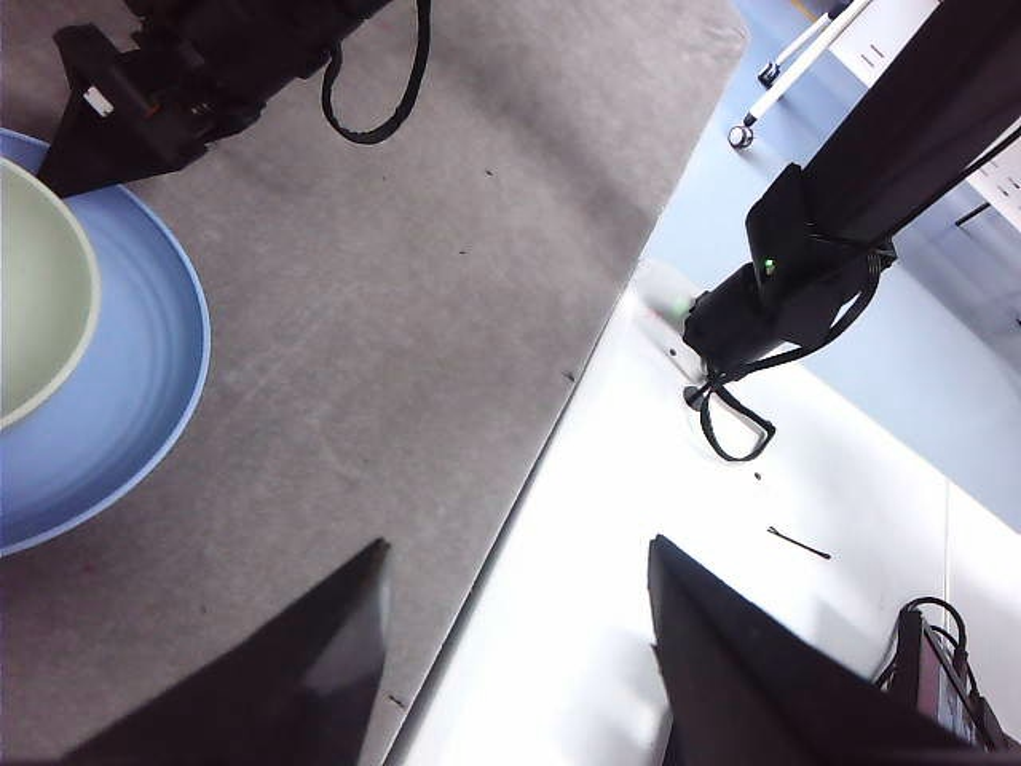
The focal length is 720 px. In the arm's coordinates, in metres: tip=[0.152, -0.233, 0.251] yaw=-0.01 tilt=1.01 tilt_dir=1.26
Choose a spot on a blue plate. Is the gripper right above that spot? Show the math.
Blue plate: at (72, 458)
Spot straight below the gripper: (284, 739)
Gap right in the picture ≈ -0.106 m
Gap up in the picture ≈ 0.097 m
Picture right, in the arm's axes = (cos(yaw), sin(yaw)) = (cos(-0.01), sin(-0.01)) = (1.000, -0.010)
Picture up, in the arm's axes = (-sin(yaw), cos(yaw)) = (0.010, 1.000)
Move = gap right × picture right + gap up × picture up = -0.106 × (1.000, -0.010) + 0.097 × (0.010, 1.000) = (-0.105, 0.098) m
Goal = tip + move = (0.152, -0.233) + (-0.105, 0.098) = (0.047, -0.135) m
Length of the move = √((-0.105)² + 0.098²) = 0.144 m
Lined up (within 0.02 m)? 0.144 ≥ 0.02, so no
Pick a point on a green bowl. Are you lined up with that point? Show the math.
Green bowl: at (48, 259)
Spot straight below the gripper: (284, 739)
Gap right in the picture ≈ -0.135 m
Gap up in the picture ≈ 0.167 m
Picture right, in the arm's axes = (cos(yaw), sin(yaw)) = (cos(-0.01), sin(-0.01)) = (1.000, -0.010)
Picture up, in the arm's axes = (-sin(yaw), cos(yaw)) = (0.010, 1.000)
Move = gap right × picture right + gap up × picture up = -0.135 × (1.000, -0.010) + 0.167 × (0.010, 1.000) = (-0.133, 0.168) m
Goal = tip + move = (0.152, -0.233) + (-0.133, 0.168) = (0.019, -0.065) m
Length of the move = √((-0.133)² + 0.168²) = 0.214 m
Lined up (within 0.02 m)? 0.214 ≥ 0.02, so no
